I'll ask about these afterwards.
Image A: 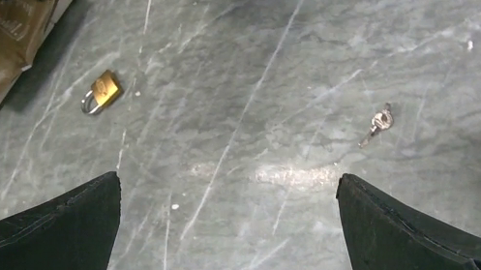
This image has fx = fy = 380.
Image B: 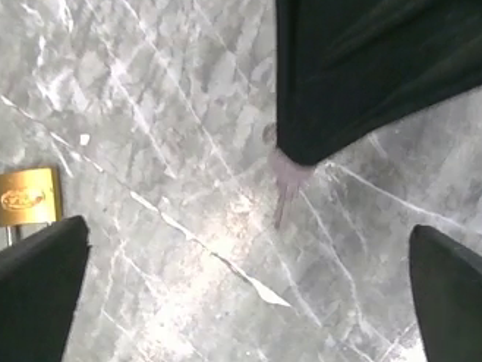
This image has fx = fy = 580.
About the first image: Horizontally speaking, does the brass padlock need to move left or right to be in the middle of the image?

right

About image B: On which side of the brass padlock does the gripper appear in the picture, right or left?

right

